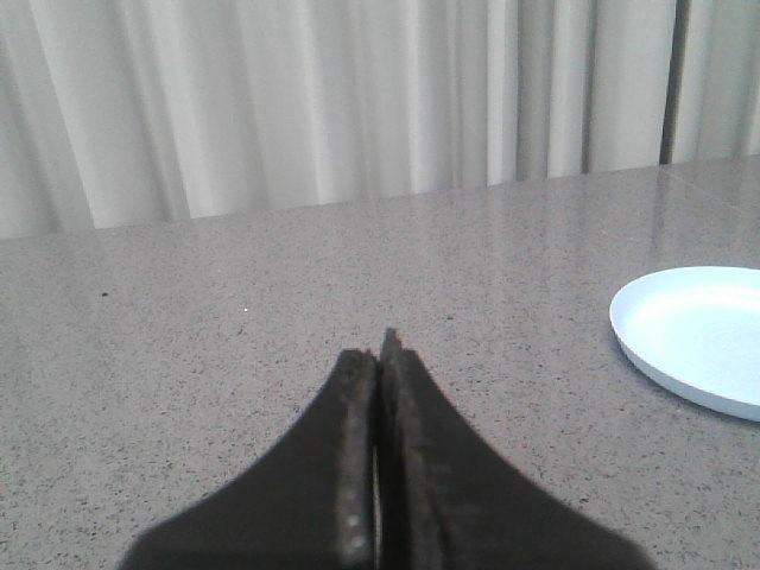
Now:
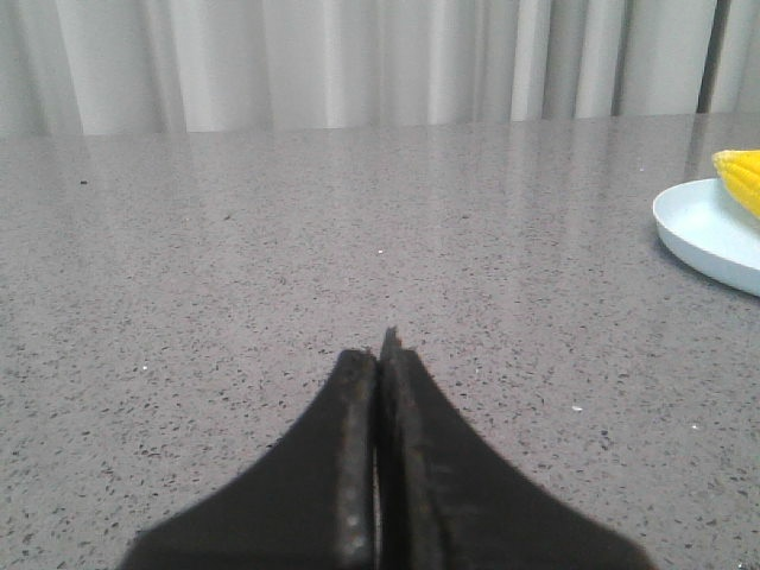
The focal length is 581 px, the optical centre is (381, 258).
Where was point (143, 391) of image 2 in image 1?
hidden
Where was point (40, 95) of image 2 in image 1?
[51, 193]
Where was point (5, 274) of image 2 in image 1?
[54, 414]
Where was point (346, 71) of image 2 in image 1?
[333, 152]
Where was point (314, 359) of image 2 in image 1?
hidden
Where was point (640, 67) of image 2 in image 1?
[604, 125]
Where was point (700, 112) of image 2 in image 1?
[662, 163]
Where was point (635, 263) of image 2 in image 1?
[597, 366]
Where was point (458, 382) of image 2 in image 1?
hidden
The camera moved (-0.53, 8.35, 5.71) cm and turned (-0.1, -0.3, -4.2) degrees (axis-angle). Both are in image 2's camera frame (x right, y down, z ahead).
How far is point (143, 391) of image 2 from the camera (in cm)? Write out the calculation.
Same point in image 1: hidden, so can't triangulate
Depth ≈ 25.3 cm
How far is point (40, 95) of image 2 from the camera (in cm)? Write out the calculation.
Same point in image 1: (51, 193)
Lens distortion: small
Corrected for the turn = (51, 193) rotated by (0.1, 0.3, 4.2) degrees = (61, 168)
Disparity in y = 168 - 95 = 73 px
Pixels from centre = 168 - 258 = -90 px
Depth = (focal length · move down - pixels from centre · move ahead) / disparity = (581 · 8.35 - (-90) · 5.71) / 73 = (4851.35 - (-513.9)) / 73 = 5365.25 / 73 = 73.5 cm
